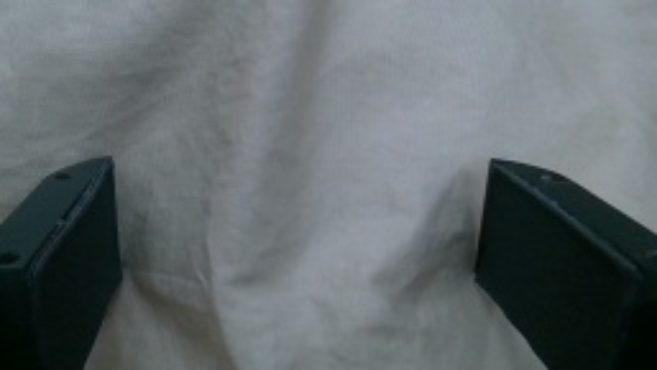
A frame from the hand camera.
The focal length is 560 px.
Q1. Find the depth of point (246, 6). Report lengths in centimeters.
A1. approximately 9.6 centimeters

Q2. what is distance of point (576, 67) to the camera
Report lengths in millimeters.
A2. approximately 152 millimeters

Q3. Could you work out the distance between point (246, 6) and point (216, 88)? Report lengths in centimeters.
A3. approximately 1.6 centimeters

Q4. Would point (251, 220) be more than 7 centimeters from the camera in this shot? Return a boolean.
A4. true

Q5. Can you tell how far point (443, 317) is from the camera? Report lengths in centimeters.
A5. approximately 9.7 centimeters

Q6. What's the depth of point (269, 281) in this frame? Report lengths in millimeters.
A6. approximately 89 millimeters

